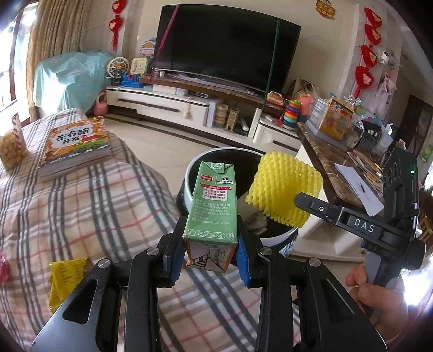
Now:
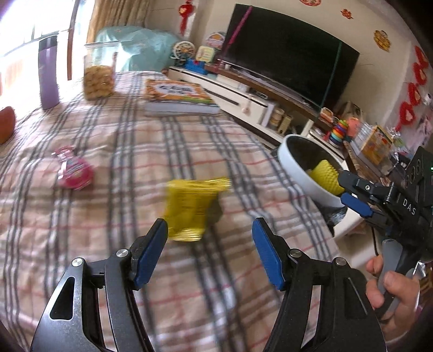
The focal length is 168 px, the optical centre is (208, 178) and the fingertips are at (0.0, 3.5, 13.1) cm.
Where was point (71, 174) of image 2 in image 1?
out of view
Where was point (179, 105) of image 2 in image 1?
[67, 161]
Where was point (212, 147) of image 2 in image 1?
[89, 215]
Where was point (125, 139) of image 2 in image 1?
[24, 222]
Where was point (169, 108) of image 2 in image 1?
[59, 168]
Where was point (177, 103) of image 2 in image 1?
[65, 159]
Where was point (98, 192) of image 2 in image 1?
[16, 282]
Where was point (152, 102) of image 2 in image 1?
[42, 167]
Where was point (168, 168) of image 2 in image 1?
[51, 253]
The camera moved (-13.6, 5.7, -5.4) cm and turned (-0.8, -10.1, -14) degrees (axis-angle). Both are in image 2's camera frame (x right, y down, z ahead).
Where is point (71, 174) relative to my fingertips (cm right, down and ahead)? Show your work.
Same point in image 1: out of view, so can't triangulate
Estimated depth: about 14.0 cm
Right of the camera: about -15.2 cm
Down from the camera: about -0.4 cm
From the fingertips = (right, down, depth) - fingertips = (-15.2, -0.4, 14.0) - (0.0, 3.5, 13.1) = (-15.2, -3.9, 0.9) cm
Between the fingers? no
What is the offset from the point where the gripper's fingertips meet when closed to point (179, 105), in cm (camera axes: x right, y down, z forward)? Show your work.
Same point in image 1: (67, 161)
Lens distortion: too large to triangulate
Estimated depth: about 30.8 cm
Right of the camera: about -5.7 cm
Down from the camera: about -14.5 cm
From the fingertips = (right, down, depth) - fingertips = (-5.7, -14.5, 30.8) - (0.0, 3.5, 13.1) = (-5.7, -18.0, 17.7) cm
Between the fingers? no
